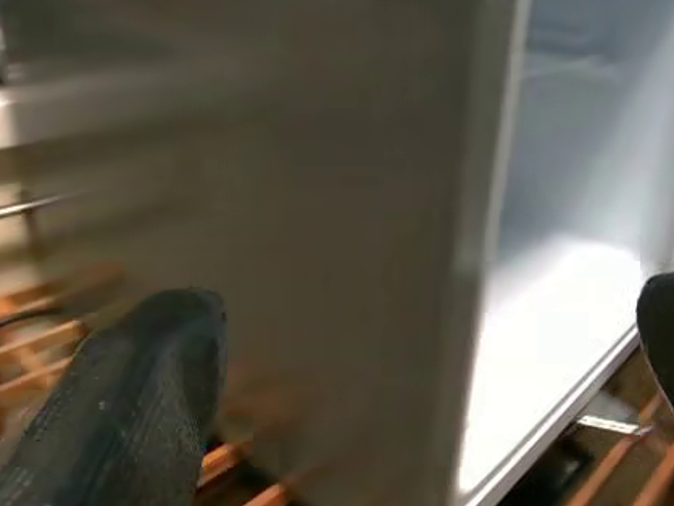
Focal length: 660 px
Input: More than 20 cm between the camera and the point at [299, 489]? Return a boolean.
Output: true
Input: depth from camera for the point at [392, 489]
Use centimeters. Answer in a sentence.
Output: The range from the camera to the point at [392, 489] is 30.5 cm.
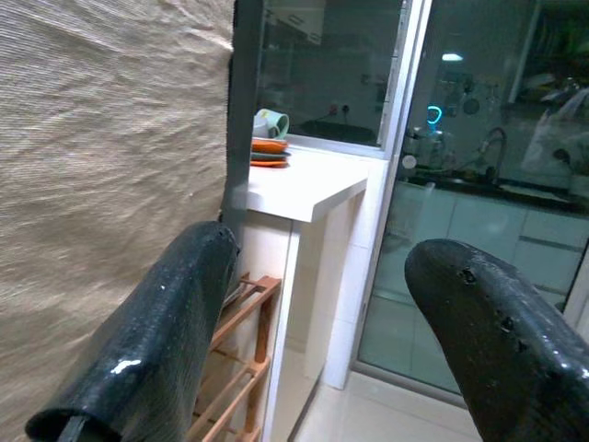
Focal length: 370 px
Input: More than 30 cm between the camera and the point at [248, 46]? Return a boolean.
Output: true
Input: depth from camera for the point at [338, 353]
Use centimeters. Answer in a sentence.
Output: The range from the camera to the point at [338, 353] is 111.8 cm.
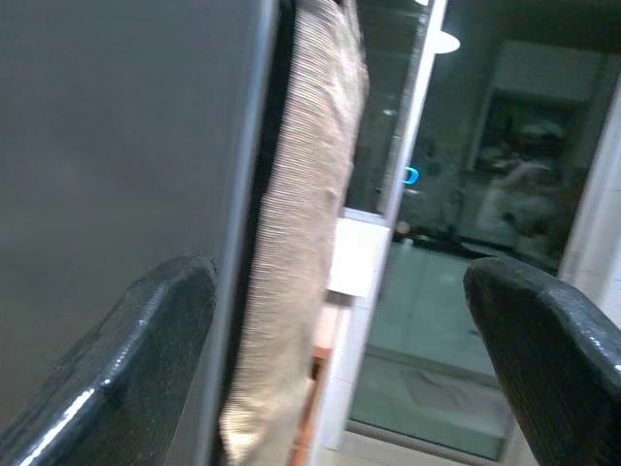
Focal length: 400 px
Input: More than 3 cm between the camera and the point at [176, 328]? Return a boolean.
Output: true
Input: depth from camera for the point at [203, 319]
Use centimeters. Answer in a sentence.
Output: The range from the camera to the point at [203, 319] is 9.5 cm.
